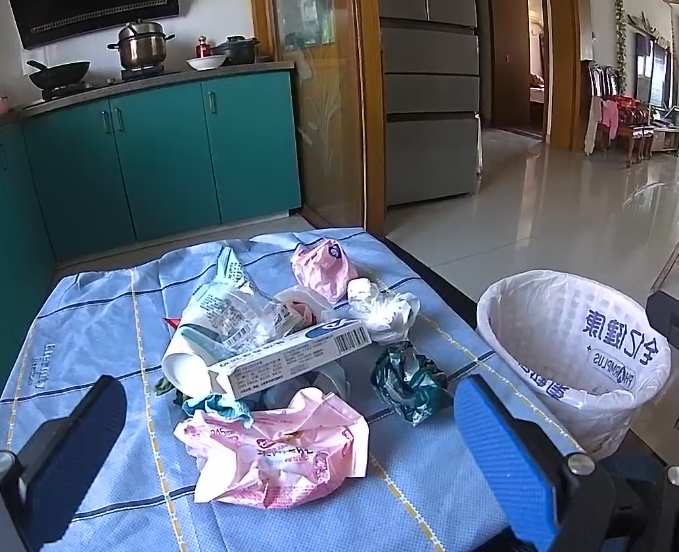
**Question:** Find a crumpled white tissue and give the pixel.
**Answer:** 383,310

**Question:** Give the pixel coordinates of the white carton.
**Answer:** 289,359

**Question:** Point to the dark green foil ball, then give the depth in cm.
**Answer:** 411,380, 32.7 centimetres

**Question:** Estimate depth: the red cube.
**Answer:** I don't see a red cube.

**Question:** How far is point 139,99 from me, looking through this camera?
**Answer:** I'd estimate 146.9 centimetres.

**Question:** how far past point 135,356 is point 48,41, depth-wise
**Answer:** Just about 103.6 centimetres.

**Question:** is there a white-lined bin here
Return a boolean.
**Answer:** true

